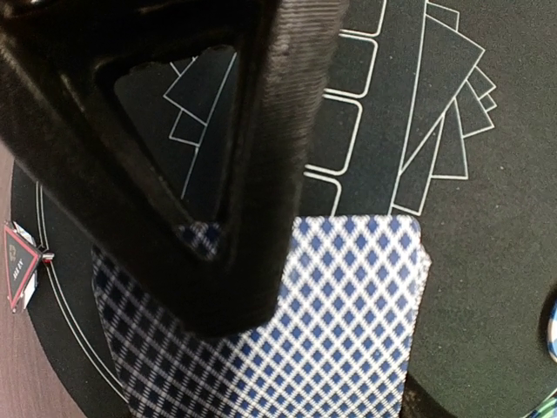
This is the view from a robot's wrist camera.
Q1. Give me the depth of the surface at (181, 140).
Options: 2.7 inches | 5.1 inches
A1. 5.1 inches

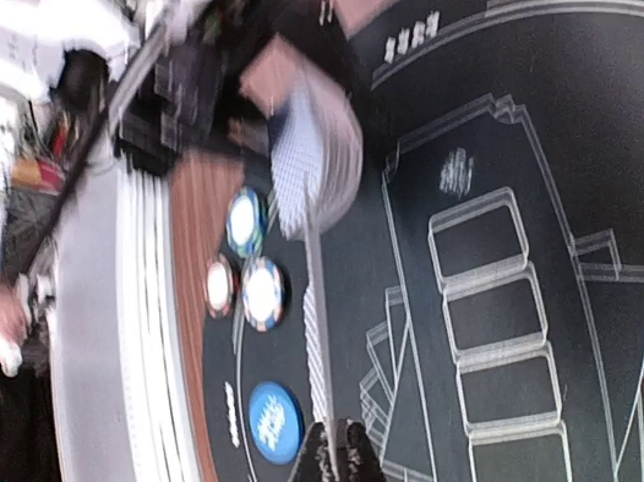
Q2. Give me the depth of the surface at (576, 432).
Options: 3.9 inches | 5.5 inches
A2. 5.5 inches

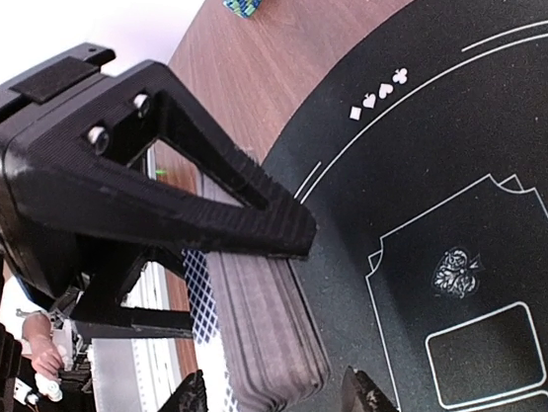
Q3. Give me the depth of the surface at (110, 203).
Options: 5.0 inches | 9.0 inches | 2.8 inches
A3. 2.8 inches

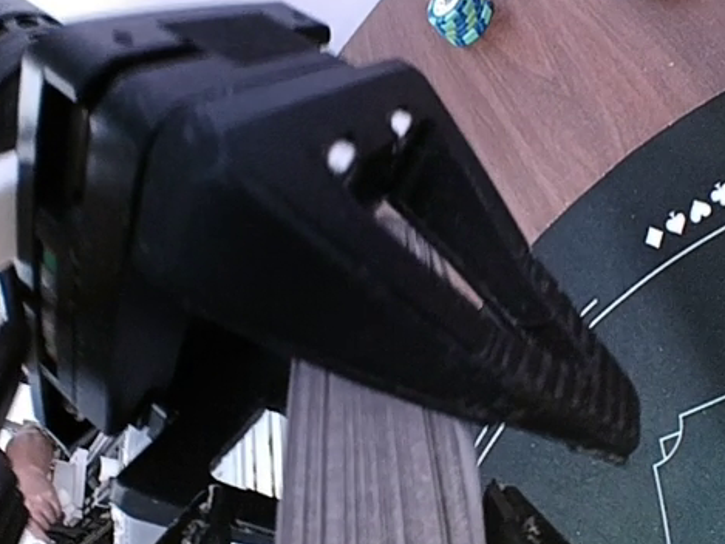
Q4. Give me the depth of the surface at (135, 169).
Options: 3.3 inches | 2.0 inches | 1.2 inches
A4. 2.0 inches

